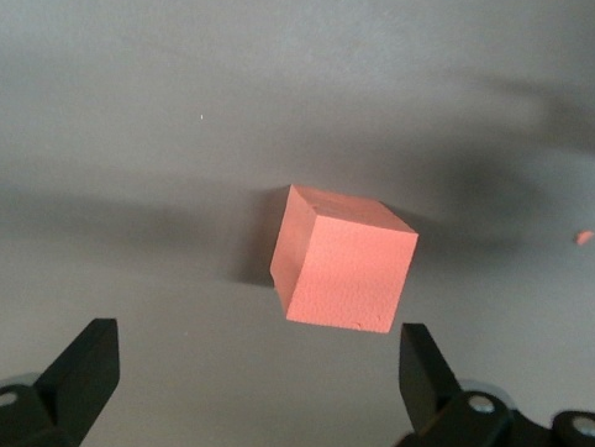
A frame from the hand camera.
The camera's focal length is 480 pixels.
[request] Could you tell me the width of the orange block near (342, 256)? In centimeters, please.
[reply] 7.9 centimeters
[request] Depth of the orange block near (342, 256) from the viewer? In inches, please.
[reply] 9.6 inches
